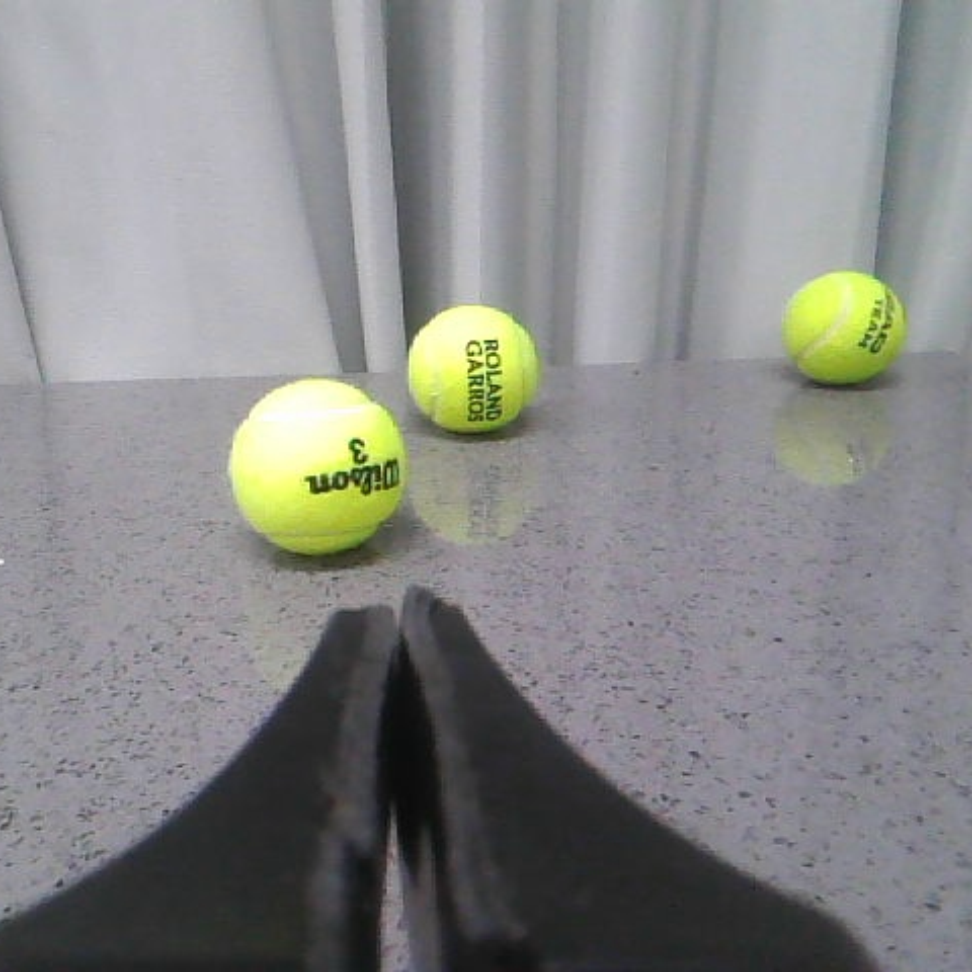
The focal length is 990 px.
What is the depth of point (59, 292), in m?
0.641
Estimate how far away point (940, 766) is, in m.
0.257
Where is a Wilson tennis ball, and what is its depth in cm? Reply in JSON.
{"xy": [318, 454], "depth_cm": 35.6}
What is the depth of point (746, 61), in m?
0.609
